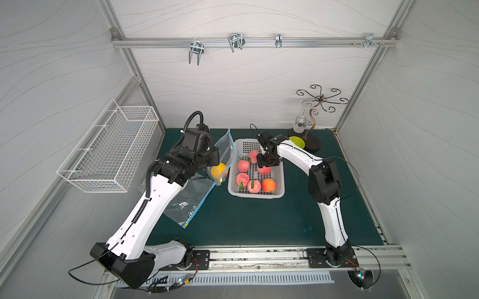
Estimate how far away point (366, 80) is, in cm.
96.8
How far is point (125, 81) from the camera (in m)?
0.871
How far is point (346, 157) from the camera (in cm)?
114.9
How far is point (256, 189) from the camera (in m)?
0.895
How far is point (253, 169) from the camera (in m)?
1.031
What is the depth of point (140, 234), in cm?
39.2
